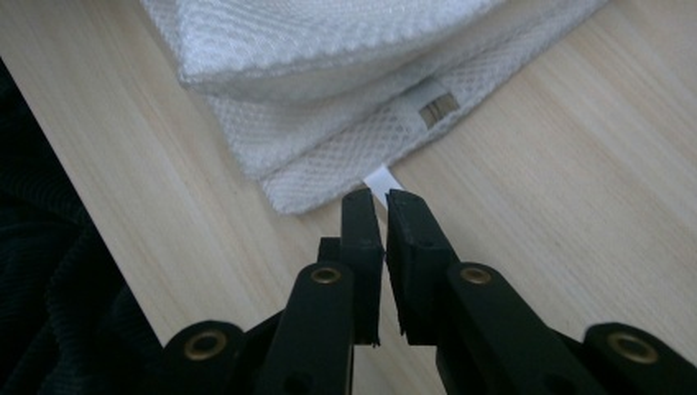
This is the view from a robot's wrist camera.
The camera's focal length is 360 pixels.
- Report the point-to-point distance between the point at (635,303) and the point at (74,265).
A) 226 millimeters
B) 341 millimeters
- A
- Based on this photo, what's the distance between the point at (439,168) and the point at (472,112)?
A) 28 millimeters
B) 60 millimeters
- A
- what is distance of the point at (635,303) to the camera
A) 129 millimeters
B) 91 millimeters
- A
- Report the depth value at the point at (420,116).
A) 483 millimeters
B) 322 millimeters
C) 143 millimeters
D) 215 millimeters
- C
- Can you estimate how far the point at (538,40) is from the point at (420,116)?
A) 135 millimeters
B) 61 millimeters
C) 90 millimeters
D) 201 millimeters
- B
- Checking: how far is the point at (201,290) from my camera right now?
A) 215 millimeters
B) 147 millimeters
- B
